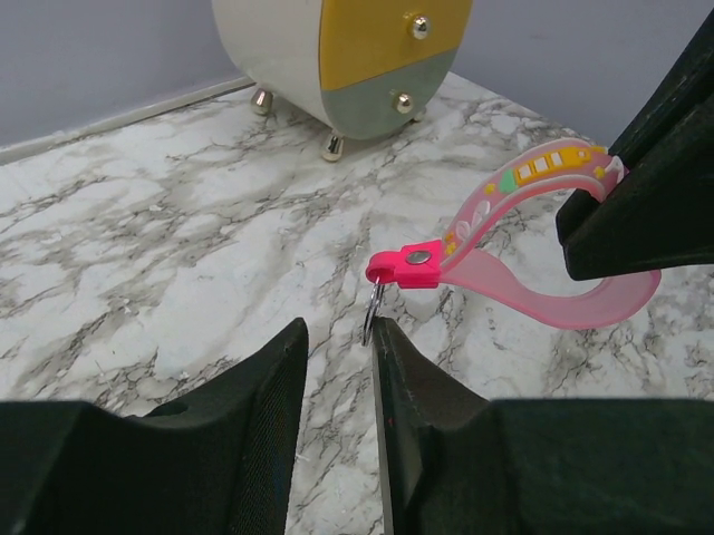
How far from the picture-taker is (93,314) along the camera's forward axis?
1.055 feet

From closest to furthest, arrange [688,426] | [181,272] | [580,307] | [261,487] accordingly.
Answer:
1. [688,426]
2. [261,487]
3. [580,307]
4. [181,272]

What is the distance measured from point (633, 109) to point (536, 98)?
0.134 m

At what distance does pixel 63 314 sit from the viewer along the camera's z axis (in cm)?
31.9

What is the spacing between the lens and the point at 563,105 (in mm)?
634

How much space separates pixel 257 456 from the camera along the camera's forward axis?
2.83 inches

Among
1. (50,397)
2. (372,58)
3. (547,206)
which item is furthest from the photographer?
(547,206)

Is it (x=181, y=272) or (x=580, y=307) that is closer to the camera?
(x=580, y=307)

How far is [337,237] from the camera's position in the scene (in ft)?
1.338

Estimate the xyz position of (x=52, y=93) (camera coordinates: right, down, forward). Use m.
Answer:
(-0.325, -0.191, 0.457)

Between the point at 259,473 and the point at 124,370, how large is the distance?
0.267 meters

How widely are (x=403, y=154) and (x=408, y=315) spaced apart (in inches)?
9.35

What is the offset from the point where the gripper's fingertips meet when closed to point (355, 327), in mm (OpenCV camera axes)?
(3, 23, 193)

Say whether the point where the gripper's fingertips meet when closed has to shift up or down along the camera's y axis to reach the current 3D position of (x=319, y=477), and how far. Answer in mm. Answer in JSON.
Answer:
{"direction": "down", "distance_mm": 106}

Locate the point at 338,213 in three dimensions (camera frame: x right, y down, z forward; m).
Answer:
(-0.022, -0.059, 0.430)

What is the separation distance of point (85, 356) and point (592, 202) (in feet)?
1.053

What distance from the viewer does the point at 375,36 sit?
0.397 meters

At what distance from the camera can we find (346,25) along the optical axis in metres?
0.365

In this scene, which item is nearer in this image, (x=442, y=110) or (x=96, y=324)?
(x=96, y=324)

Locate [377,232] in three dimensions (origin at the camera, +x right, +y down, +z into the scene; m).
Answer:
(0.016, -0.039, 0.419)

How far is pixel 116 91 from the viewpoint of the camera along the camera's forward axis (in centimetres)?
50.3

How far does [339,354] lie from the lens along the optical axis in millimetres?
324

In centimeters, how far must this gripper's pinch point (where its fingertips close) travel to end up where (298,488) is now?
15.9

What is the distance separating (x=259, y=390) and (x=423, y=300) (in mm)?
294

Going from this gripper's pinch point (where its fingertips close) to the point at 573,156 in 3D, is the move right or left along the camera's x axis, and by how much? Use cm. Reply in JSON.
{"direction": "right", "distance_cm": 6.0}

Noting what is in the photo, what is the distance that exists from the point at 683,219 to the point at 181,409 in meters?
0.120

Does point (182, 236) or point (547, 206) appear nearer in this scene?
point (182, 236)
